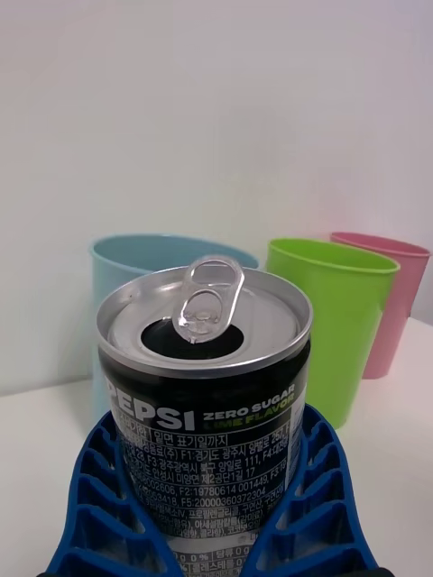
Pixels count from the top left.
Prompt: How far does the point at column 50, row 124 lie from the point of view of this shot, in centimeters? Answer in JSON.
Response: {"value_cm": 37.9}

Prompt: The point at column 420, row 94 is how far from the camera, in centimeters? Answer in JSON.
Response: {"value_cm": 66.4}

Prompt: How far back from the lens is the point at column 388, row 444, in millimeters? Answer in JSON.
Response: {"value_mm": 442}

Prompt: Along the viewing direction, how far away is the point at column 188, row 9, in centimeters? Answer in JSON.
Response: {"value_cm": 41.4}

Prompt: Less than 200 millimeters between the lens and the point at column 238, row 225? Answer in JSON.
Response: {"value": false}

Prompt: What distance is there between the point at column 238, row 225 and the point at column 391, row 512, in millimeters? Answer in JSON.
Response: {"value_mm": 403}

